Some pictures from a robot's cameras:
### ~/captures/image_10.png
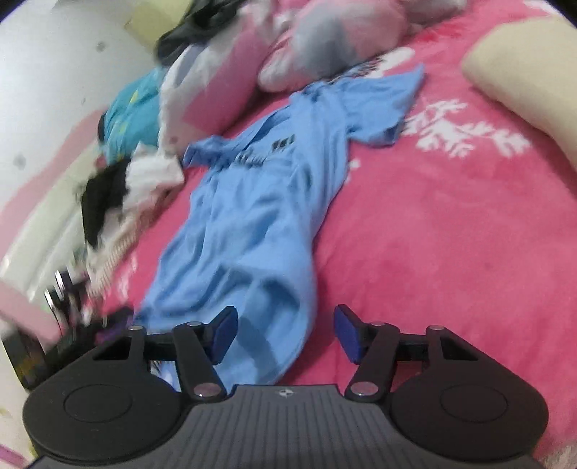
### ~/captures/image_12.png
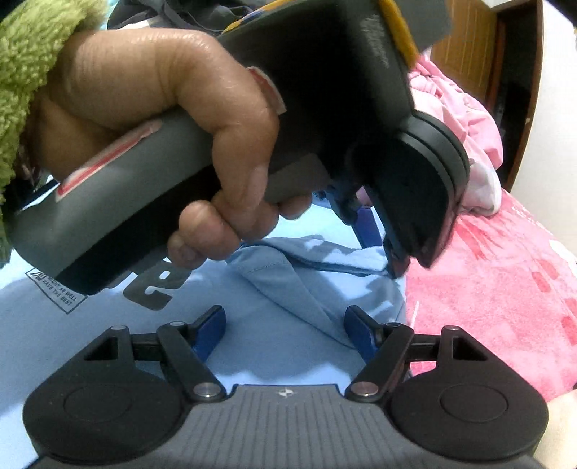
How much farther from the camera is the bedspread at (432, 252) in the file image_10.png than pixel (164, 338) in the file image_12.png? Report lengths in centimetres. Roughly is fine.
6 cm
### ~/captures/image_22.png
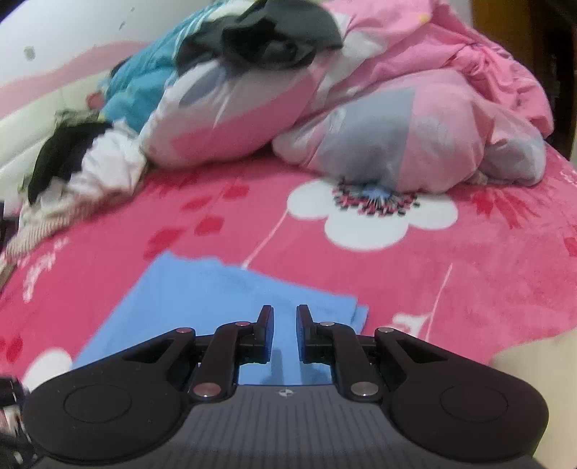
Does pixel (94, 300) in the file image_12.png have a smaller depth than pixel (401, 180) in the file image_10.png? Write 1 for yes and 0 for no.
1
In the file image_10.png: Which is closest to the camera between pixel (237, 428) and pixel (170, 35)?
pixel (237, 428)
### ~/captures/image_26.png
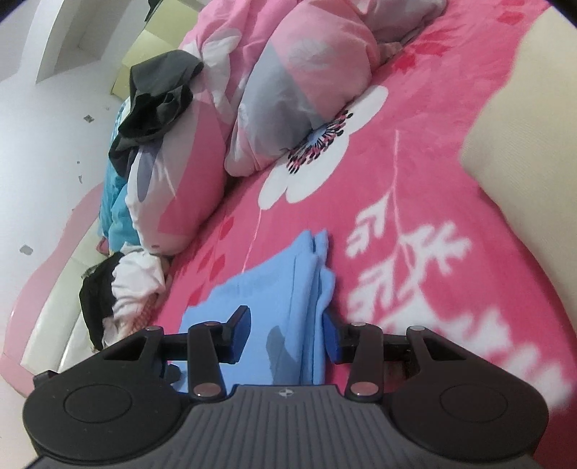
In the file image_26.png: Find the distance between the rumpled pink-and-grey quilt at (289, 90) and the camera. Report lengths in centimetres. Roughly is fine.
31 cm
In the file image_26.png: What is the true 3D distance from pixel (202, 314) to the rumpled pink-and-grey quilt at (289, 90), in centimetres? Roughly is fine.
29 cm
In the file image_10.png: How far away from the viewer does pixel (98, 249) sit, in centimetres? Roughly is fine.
62 cm
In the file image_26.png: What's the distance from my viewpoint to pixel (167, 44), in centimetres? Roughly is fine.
139 cm
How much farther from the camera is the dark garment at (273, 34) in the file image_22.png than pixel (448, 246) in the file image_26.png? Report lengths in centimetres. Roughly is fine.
20 cm
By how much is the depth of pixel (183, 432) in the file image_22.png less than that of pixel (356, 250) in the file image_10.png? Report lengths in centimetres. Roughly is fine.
14 cm
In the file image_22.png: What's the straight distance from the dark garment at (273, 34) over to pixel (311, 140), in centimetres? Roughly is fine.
18 cm
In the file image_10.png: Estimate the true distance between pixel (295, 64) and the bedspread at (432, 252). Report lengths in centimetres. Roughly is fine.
48 cm
